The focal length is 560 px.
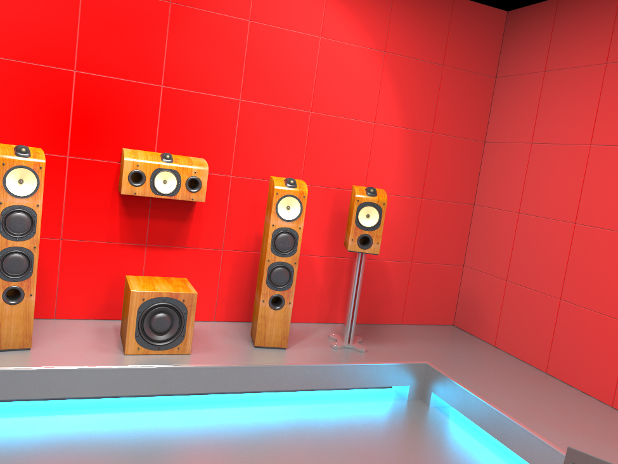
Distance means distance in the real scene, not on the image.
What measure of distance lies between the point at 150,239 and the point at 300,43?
63.8 inches

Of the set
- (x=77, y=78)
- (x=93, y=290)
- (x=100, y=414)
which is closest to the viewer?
(x=100, y=414)

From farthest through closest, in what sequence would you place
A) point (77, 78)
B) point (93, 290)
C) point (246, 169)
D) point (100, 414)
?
point (246, 169) > point (93, 290) > point (77, 78) > point (100, 414)

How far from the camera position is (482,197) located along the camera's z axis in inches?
174

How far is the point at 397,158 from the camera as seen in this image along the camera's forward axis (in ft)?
13.7

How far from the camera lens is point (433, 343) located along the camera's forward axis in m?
4.03

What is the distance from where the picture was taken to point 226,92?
142 inches

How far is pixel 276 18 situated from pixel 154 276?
1.85 m

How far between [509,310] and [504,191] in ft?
2.88

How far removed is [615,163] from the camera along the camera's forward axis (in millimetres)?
3356

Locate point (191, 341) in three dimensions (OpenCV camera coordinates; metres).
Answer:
(-0.66, 0.62, 3.16)

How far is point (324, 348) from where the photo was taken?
3602 millimetres

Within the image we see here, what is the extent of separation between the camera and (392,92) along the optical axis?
4064mm

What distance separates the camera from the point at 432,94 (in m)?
4.19

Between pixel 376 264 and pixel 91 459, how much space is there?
243 centimetres

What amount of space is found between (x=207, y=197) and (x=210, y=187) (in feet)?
0.22

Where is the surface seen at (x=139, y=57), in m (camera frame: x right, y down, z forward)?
(-1.02, -1.05, 3.38)

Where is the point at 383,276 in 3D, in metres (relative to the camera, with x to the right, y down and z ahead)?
(0.57, 0.34, 4.29)

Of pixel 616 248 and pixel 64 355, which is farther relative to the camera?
pixel 616 248

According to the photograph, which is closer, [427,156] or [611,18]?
[611,18]

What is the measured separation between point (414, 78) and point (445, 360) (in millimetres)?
2013

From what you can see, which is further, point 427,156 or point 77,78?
point 427,156

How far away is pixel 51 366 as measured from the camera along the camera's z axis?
109 inches
